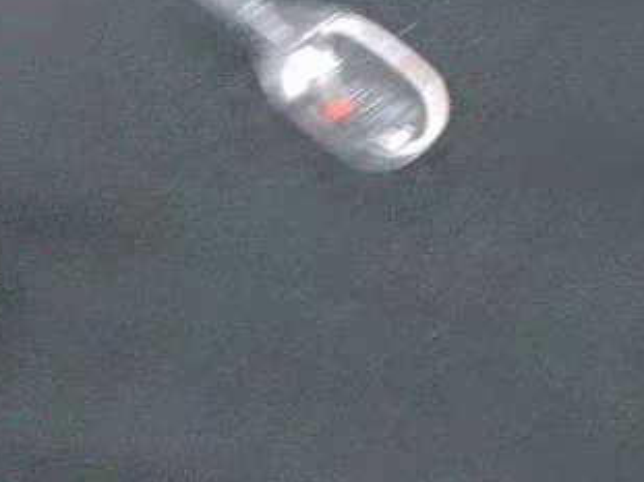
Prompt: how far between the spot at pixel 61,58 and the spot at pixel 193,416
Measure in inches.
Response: 4.9 inches

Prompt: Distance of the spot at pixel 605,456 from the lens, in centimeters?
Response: 36.1 centimeters

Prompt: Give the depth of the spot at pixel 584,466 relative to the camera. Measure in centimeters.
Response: 35.9 centimeters

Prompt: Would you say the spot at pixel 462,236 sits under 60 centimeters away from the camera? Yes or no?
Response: yes

